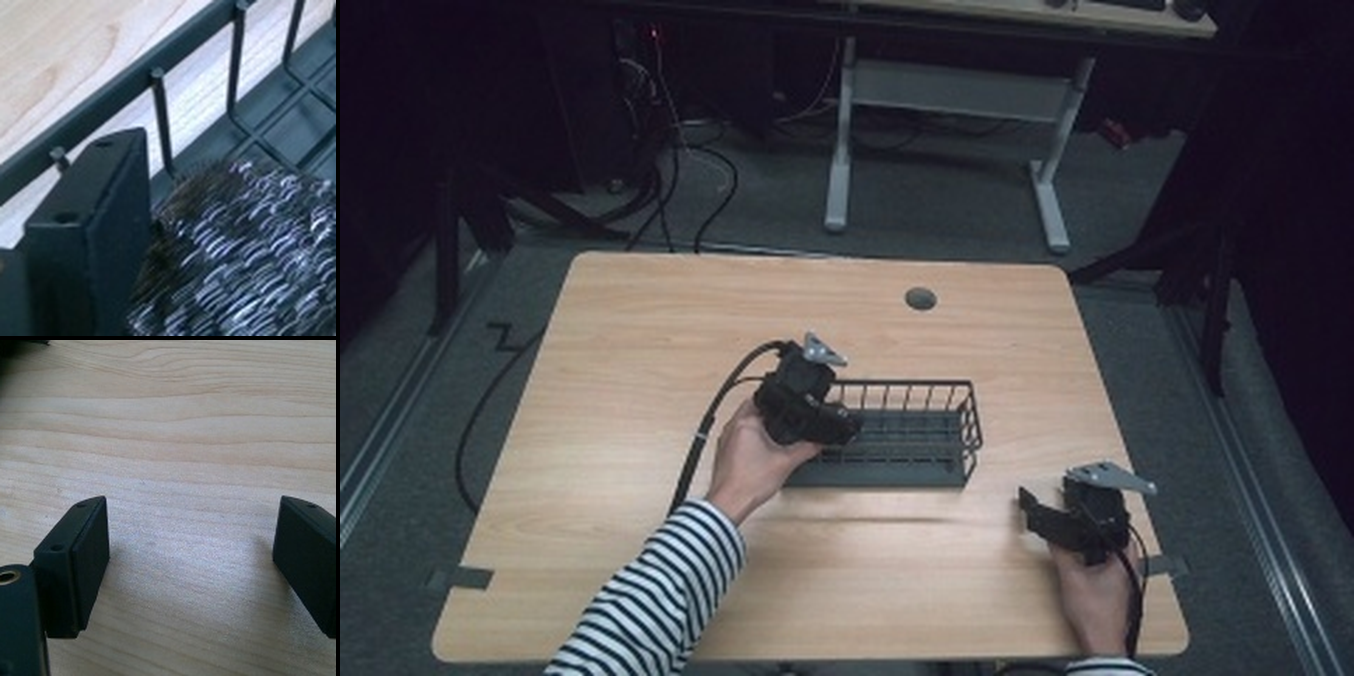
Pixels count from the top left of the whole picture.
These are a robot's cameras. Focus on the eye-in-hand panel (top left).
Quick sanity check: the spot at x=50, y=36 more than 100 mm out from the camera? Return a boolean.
true
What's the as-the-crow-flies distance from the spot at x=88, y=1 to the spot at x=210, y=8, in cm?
Just about 14.3 cm.
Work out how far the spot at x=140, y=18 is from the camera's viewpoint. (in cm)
24.3 cm, roughly.
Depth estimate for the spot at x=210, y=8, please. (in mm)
Somewhere near 119 mm.
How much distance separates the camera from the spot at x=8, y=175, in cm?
I'd say 10.7 cm.
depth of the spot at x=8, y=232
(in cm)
Looks like 20.9 cm.
